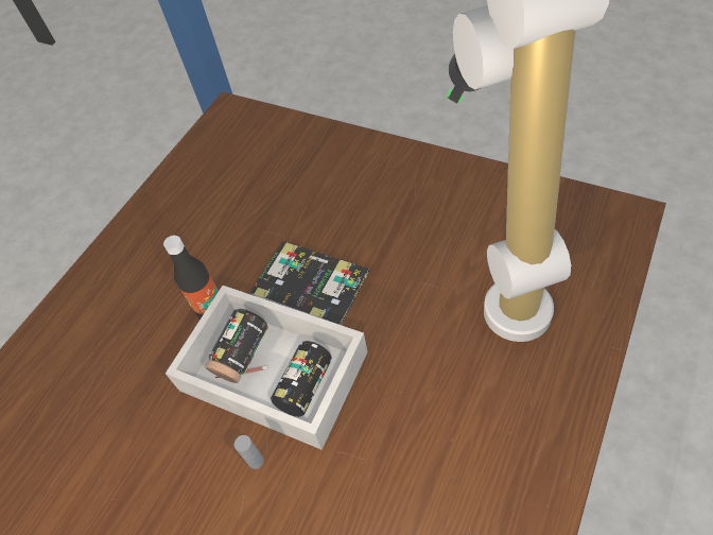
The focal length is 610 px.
<question>Work out which of the book near x=311, y=282 and the can near x=301, y=378 is closer to the camera.</question>
<answer>the can</answer>
<question>Estimate the distance between the camera and the bottle near x=191, y=276. No need to be exact.</question>
<answer>44 inches</answer>
<question>Depth reading at the jar near x=237, y=345? No need to be exact.</question>
<answer>43 inches</answer>
<question>Determine whether the surface at x=528, y=256 is located at a distance greater than 76 inches from the camera. Reply YES or NO.</question>
<answer>NO</answer>
<question>Say the depth of the surface at x=436, y=160. No need to be exact.</question>
<answer>56 inches</answer>
<question>distance from the can near x=301, y=378 to the book near x=311, y=282? No need to be exact.</question>
<answer>10 inches</answer>
<question>Measure the straight-line distance from the bottle near x=191, y=276 to the jar near x=237, y=345. No need to be exact.</question>
<answer>6 inches</answer>
